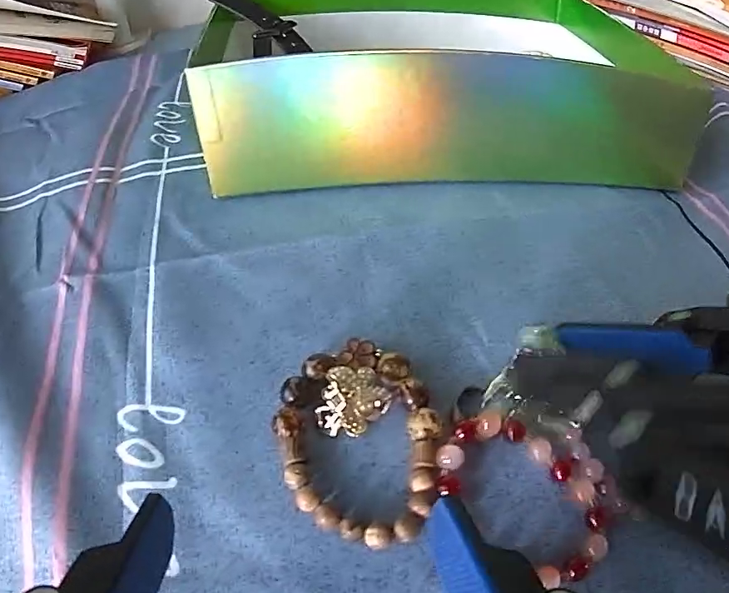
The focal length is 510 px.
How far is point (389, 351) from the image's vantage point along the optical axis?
0.185 m

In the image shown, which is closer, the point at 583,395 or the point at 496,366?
the point at 583,395

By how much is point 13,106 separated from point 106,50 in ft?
0.379

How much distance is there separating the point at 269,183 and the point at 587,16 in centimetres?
29.1

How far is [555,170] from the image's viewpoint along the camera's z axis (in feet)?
0.837

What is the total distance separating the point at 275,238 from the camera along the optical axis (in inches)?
8.98

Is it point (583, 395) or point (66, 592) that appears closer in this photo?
point (66, 592)

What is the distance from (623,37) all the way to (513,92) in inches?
6.37

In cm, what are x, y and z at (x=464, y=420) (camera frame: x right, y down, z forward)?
(3.3, 3.9, 16.1)

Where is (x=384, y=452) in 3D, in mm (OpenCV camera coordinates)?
(7, 49, 158)

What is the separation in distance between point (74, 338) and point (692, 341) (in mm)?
224

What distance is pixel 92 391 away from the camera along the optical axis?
0.558 feet

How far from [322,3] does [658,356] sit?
0.349m

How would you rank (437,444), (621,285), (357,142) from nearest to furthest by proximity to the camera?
(437,444) → (621,285) → (357,142)

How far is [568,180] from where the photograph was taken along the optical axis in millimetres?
261

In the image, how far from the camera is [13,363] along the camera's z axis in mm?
177

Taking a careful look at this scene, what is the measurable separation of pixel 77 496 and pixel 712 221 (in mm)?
342

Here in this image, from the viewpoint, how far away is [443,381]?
6.96 inches

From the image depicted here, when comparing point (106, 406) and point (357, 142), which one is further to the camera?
point (357, 142)

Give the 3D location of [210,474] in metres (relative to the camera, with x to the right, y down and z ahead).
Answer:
(-0.049, 0.056, 0.150)

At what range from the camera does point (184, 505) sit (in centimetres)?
14.2

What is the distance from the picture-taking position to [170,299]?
0.202 m

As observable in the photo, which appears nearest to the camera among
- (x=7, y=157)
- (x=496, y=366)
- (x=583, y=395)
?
(x=583, y=395)
